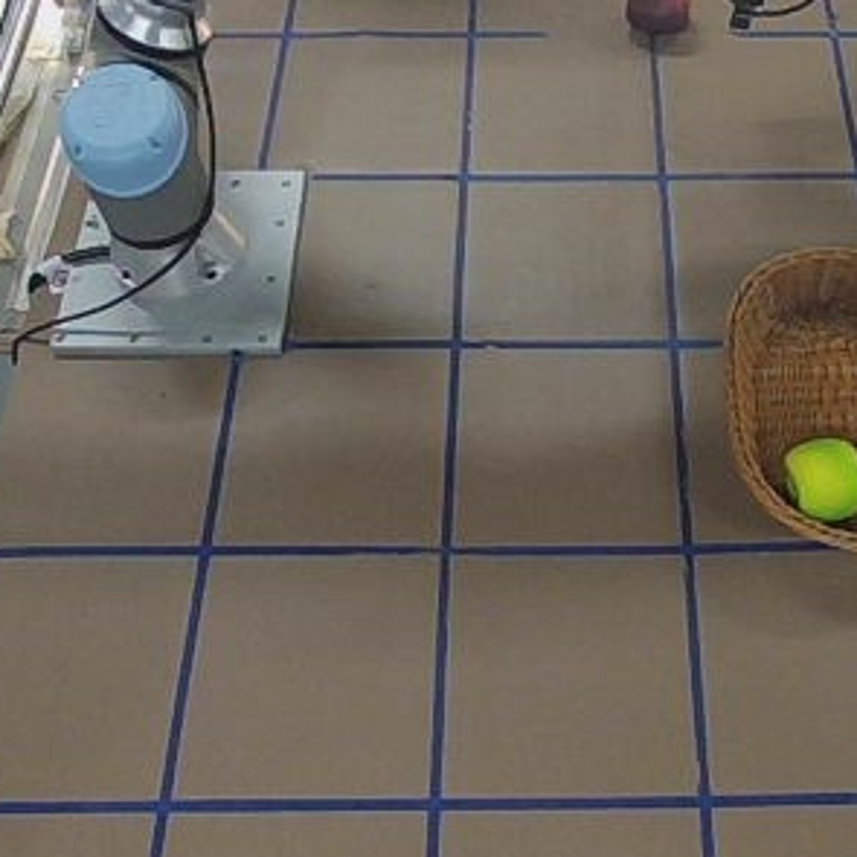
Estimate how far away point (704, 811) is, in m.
0.940
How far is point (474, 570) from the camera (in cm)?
105.4
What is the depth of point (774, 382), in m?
1.137
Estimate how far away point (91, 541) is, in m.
1.065
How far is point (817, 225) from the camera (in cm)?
126.1
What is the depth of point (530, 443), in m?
1.125
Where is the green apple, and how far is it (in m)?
(826, 477), 0.998 m
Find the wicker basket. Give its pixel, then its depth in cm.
(849, 370), 114.1 cm
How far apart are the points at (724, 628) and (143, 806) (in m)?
0.548
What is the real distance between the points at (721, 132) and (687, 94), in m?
0.073
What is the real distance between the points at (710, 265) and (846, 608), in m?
0.418
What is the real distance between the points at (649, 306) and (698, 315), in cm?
5.6
